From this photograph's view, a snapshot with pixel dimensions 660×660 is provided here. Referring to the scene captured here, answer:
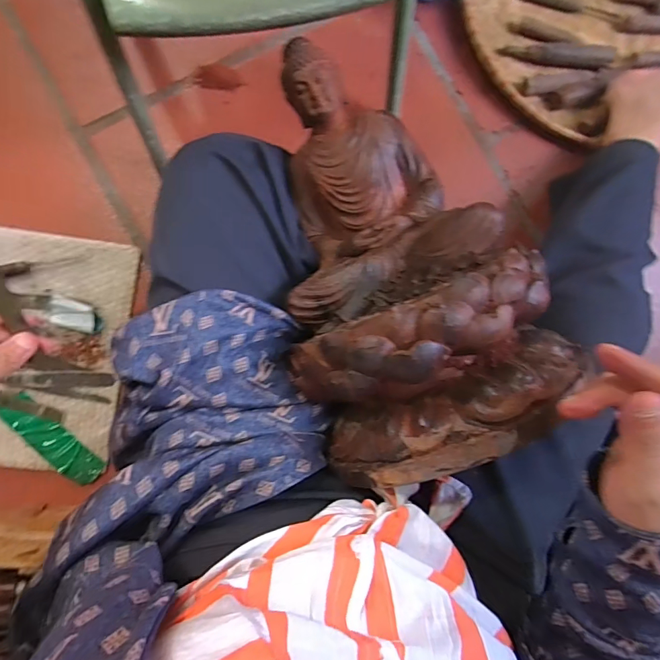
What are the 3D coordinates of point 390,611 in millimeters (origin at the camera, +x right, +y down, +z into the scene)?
(36, 170, 257)

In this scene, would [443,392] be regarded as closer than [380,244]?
Yes

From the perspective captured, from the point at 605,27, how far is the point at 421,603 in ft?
2.642

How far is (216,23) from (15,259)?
412 mm

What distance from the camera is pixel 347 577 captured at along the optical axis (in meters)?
0.261

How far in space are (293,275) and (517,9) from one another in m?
0.571

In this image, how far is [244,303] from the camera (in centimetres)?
37.1

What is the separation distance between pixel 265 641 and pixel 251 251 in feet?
0.984

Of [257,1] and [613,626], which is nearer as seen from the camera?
[613,626]

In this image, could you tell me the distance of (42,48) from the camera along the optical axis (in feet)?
1.892

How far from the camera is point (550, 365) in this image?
329 millimetres

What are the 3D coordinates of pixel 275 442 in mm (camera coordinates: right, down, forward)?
(-43, 89, 337)

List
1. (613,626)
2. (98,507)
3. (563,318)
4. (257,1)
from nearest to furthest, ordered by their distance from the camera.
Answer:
1. (613,626)
2. (98,507)
3. (257,1)
4. (563,318)

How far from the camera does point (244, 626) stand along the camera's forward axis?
189mm

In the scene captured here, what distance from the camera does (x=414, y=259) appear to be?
36.6 centimetres

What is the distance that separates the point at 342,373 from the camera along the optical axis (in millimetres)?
316

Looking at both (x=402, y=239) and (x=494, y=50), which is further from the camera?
(x=494, y=50)

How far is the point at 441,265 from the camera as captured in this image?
0.344 metres

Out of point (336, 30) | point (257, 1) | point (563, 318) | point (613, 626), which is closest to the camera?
point (613, 626)

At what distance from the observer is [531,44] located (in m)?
0.610

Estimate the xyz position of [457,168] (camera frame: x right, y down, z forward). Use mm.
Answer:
(192, -244, 640)

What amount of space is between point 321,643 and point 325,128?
39.7 centimetres

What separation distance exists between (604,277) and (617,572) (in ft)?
1.007
